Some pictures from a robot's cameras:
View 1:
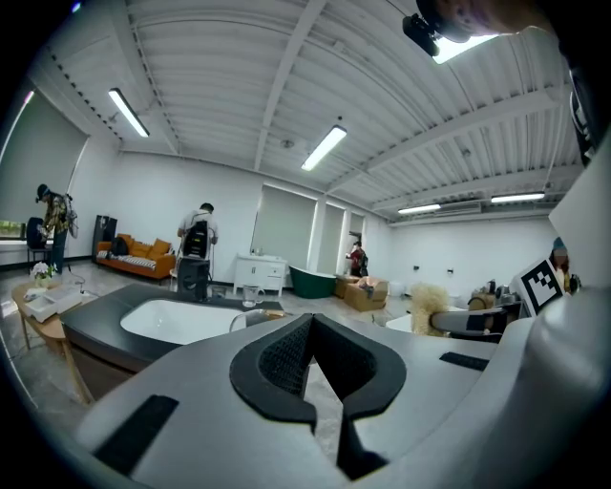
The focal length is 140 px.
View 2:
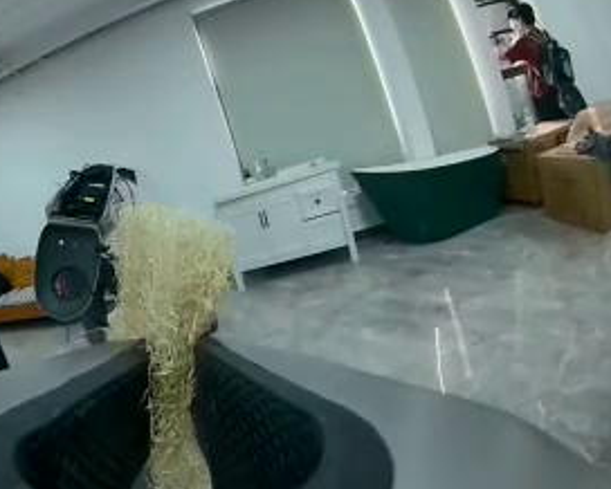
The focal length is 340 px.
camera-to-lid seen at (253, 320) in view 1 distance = 50 centimeters
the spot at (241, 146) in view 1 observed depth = 242 centimeters
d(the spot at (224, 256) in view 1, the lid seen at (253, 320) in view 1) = 299 centimeters
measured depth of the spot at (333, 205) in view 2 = 269 centimeters
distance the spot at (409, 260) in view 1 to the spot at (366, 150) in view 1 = 399 centimeters
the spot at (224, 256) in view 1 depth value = 295 centimeters
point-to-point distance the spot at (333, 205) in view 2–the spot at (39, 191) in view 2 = 298 centimeters
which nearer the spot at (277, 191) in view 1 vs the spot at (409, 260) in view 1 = the spot at (277, 191) in view 1
